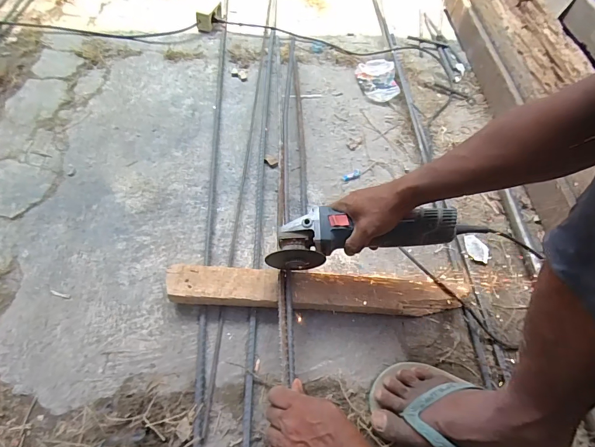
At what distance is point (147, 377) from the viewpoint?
0.53 meters

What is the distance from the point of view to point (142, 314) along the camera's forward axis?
1.924 feet

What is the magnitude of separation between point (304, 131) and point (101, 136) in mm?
462

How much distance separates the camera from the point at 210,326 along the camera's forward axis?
22.91 inches

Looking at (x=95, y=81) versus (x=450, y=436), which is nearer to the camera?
(x=450, y=436)

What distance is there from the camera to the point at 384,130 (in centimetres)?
91.4

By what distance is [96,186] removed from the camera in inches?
28.63

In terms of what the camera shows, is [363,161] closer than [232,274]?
No

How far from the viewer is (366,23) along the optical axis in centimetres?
156.4

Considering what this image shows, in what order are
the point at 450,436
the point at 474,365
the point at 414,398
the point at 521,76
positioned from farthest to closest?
the point at 521,76 > the point at 474,365 > the point at 414,398 > the point at 450,436

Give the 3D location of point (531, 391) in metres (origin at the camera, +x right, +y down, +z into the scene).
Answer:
(0.252, 0.180, 0.396)

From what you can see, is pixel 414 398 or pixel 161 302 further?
pixel 161 302

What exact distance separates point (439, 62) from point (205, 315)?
3.286ft

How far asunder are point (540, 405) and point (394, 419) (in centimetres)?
18.9

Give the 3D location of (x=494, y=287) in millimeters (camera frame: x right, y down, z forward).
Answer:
(359, 116, 669)

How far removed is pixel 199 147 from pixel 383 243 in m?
0.49

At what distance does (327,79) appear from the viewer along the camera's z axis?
3.359 feet

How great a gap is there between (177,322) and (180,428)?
151 mm

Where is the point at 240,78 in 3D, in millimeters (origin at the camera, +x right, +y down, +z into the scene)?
(-154, -392, 996)

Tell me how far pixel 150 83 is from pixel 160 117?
5.89 inches

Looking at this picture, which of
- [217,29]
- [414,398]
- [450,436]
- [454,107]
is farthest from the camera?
[217,29]

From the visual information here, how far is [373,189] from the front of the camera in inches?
20.79

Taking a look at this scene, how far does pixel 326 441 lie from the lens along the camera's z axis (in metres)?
0.42
